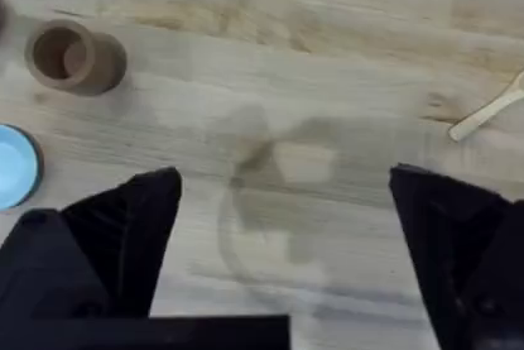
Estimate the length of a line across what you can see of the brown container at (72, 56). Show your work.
Physical size ~ 5.4 cm
Edge pixels: (66, 90), (83, 26)
Apparent size = sqrt((83 - 66)**2 + (90 - 26)**2) = 66 px
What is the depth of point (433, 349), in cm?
44.2
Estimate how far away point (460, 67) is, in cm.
44.6
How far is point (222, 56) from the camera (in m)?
0.440
